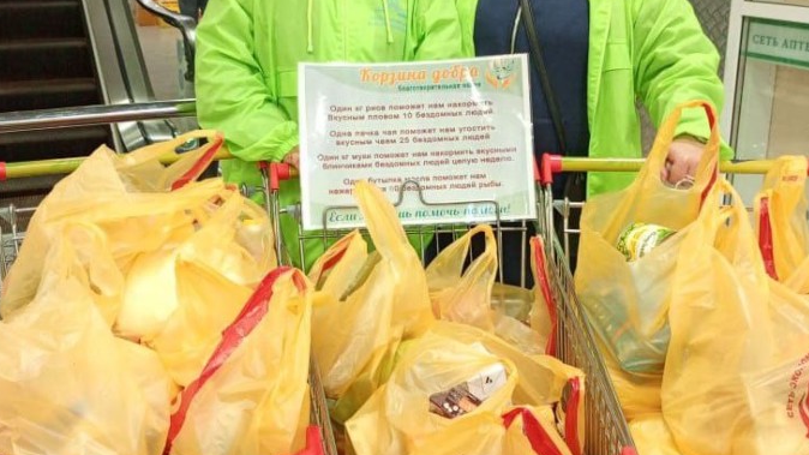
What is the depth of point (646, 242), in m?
1.364
